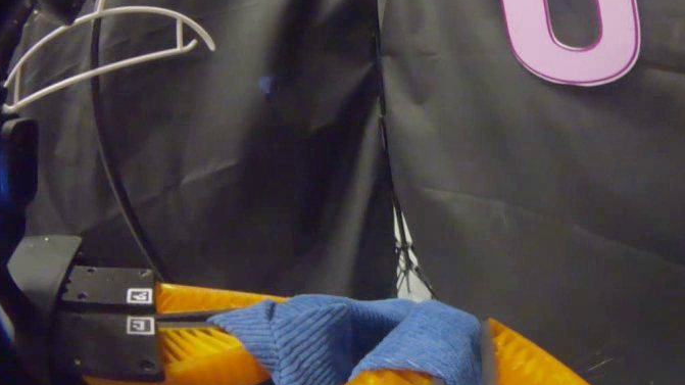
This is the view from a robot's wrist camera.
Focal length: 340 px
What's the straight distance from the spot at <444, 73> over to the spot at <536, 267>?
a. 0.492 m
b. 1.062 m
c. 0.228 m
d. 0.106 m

a

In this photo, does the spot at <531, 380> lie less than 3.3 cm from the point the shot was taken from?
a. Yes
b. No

b

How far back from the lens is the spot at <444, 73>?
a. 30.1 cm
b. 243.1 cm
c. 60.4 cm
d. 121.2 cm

c

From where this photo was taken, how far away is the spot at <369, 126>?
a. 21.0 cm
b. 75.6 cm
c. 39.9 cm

b

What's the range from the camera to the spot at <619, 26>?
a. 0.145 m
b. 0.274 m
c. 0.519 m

b

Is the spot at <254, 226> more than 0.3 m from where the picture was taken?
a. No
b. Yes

b

